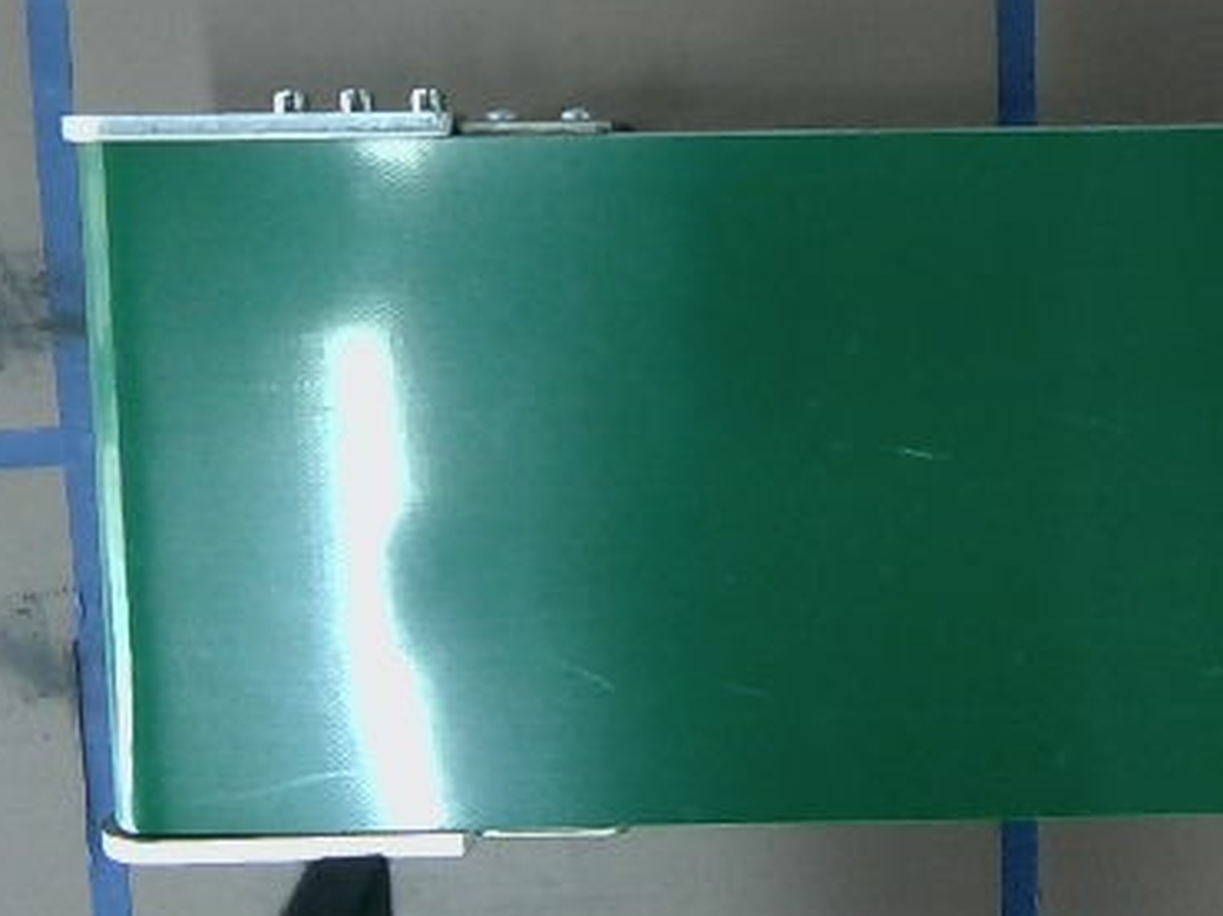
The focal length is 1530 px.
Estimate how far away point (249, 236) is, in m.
0.321
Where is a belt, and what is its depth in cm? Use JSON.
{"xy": [986, 494], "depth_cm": 33.2}
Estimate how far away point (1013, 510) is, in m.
0.332
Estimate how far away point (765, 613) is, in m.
0.333
